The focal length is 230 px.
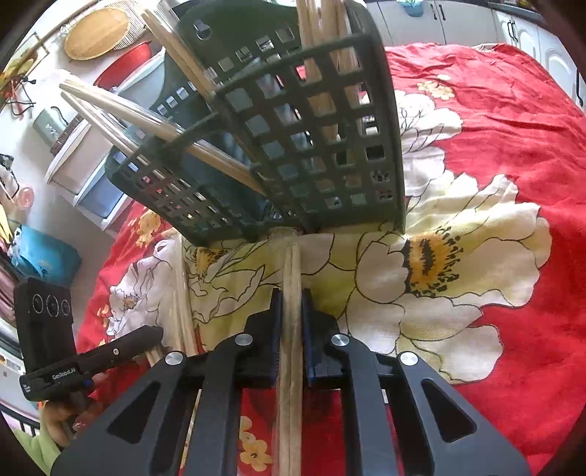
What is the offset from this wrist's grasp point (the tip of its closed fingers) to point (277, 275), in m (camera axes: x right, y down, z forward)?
(-0.009, -0.016, 0.001)

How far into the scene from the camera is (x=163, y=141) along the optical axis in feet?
0.310

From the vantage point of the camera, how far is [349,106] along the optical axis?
68mm

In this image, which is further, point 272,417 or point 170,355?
point 272,417

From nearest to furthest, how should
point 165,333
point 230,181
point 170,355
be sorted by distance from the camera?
point 170,355
point 230,181
point 165,333

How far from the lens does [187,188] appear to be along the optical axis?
0.124 metres

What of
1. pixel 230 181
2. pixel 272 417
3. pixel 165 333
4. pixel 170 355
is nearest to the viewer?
pixel 170 355

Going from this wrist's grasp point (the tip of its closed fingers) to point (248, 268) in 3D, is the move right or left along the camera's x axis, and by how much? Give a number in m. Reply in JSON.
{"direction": "left", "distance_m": 0.027}

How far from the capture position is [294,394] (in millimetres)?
90

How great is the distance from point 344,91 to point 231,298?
128 mm

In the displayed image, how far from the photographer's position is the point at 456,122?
0.129 m

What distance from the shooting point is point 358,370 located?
0.060 metres

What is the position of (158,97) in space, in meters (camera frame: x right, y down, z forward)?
(-0.108, -0.116, 0.131)

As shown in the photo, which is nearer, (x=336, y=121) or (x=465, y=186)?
(x=336, y=121)

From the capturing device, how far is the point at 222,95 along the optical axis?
70mm

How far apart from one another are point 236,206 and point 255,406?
0.121m

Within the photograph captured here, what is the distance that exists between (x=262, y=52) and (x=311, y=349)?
16.0cm

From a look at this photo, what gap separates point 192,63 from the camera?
10.4cm

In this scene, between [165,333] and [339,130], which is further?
[165,333]

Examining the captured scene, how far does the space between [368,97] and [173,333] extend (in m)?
0.195

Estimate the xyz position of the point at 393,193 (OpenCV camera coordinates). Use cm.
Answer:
(5.1, -2.3, 10.2)

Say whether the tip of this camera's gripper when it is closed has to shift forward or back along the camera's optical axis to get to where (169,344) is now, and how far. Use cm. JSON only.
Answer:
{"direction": "forward", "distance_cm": 2.0}

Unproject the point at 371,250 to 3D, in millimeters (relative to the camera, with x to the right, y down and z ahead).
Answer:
(43, 5, 115)

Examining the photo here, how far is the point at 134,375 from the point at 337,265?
0.209 m

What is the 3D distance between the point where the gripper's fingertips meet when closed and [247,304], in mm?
28

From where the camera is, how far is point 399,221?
11.3 cm

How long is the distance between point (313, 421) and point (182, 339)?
11.3cm
